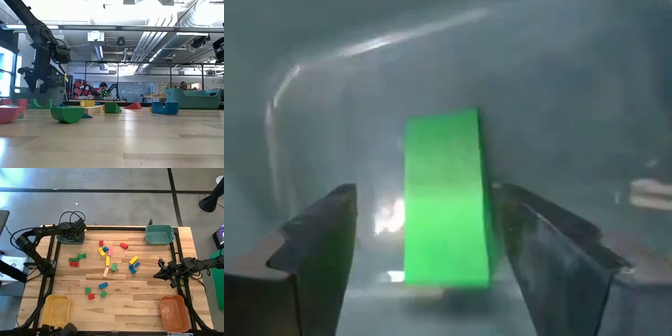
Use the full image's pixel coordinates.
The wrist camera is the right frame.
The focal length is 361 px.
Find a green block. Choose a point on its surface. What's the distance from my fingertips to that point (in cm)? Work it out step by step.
Where the fingertips would meet: at (432, 202), depth ≈ 11.0 cm
Green block: at (447, 198), depth ≈ 12.9 cm
Forward = object depth - fingertip depth = 12.9 - 11.0 = 1.9 cm
Right of the fingertips ≈ 0.7 cm
Down from the fingertips ≈ 0.2 cm
Straight-line distance = sqrt(forward^2 + right^2 + down^2) = sqrt(1.9^2 + 0.7^2 + 0.2^2) = 2.0 cm
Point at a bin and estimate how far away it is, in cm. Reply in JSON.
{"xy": [542, 69], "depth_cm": 13.5}
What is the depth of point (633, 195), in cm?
12.4
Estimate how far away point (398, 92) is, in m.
0.156
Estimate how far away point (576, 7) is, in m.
0.130
